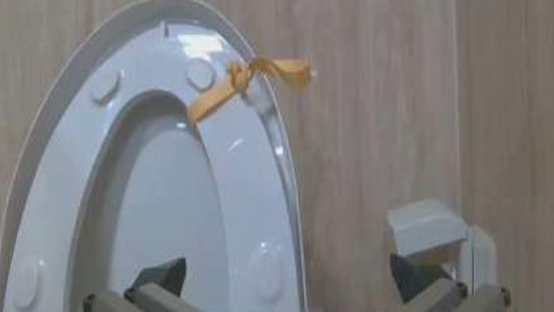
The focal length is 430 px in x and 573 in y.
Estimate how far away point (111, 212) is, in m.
0.560
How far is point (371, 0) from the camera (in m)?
0.785
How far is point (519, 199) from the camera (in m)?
0.564
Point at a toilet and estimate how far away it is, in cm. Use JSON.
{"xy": [125, 188], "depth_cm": 56.8}
